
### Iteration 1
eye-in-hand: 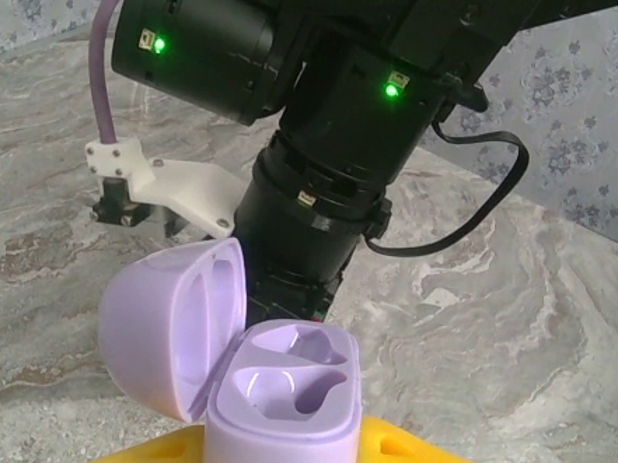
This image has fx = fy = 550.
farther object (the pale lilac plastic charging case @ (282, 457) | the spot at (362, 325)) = spot at (362, 325)
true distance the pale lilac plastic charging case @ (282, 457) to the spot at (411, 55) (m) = 0.148
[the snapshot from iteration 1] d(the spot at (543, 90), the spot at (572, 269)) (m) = 0.214

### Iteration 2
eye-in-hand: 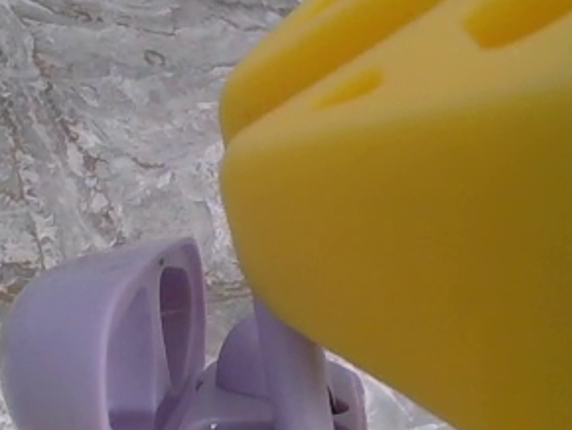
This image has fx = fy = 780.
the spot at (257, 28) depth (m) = 0.506
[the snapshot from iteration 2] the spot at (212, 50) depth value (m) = 0.453

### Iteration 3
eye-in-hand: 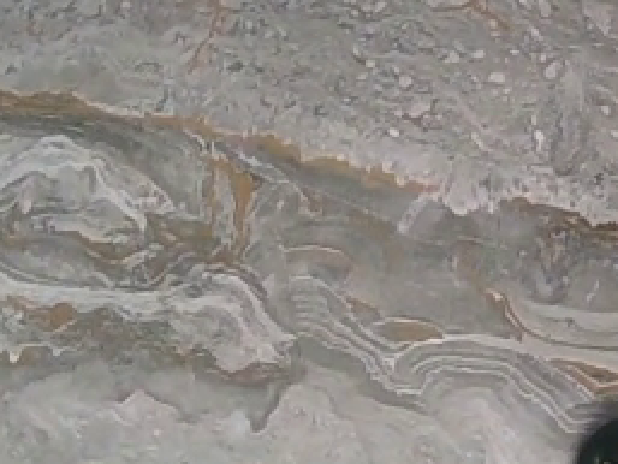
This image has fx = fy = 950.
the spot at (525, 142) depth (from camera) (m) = 0.241
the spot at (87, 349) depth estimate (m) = 0.223
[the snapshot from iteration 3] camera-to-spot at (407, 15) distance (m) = 0.238
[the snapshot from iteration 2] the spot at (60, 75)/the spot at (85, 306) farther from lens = spot at (60, 75)
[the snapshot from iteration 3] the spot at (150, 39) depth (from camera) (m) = 0.228
